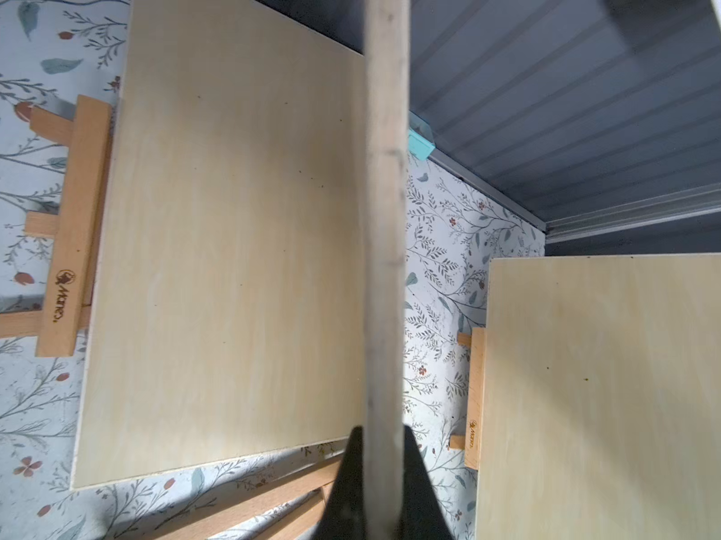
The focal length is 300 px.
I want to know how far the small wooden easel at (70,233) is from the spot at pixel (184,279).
Best guess: 3.3 inches.
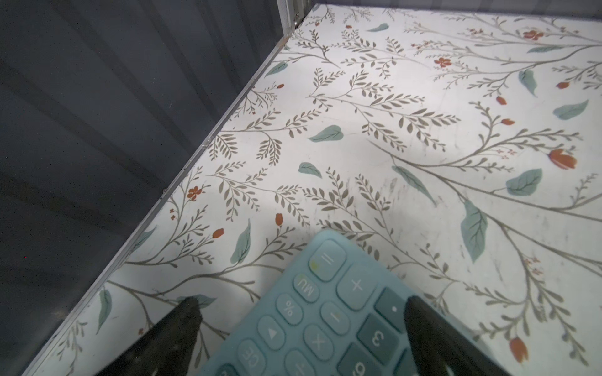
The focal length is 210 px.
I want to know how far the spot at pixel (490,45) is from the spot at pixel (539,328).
Best guess: 9.5 inches.
